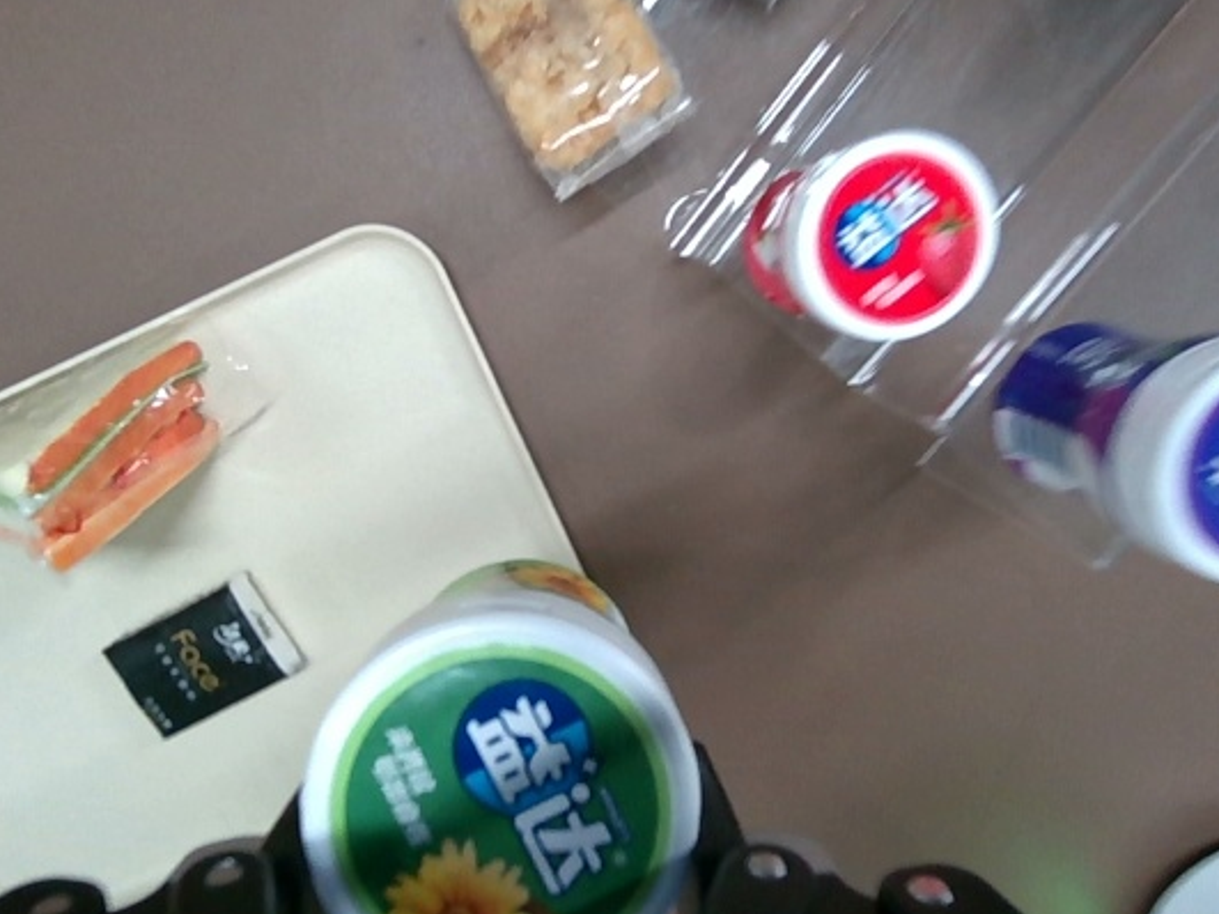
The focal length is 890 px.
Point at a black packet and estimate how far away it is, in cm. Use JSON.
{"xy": [200, 655], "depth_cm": 41.4}
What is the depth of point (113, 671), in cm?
41.9
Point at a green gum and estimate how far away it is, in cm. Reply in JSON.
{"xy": [501, 816], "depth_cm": 12.0}
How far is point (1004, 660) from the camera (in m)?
0.451
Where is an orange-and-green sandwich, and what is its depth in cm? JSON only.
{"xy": [99, 451], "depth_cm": 34.9}
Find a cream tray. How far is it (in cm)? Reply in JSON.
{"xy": [418, 412], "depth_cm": 41.7}
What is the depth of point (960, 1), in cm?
37.8
